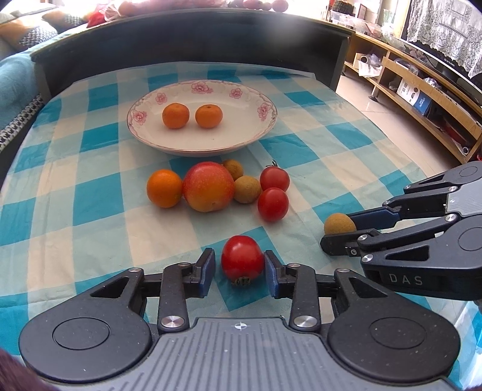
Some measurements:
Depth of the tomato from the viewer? Depth: 139 millimeters.
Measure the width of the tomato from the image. About 29 millimeters.
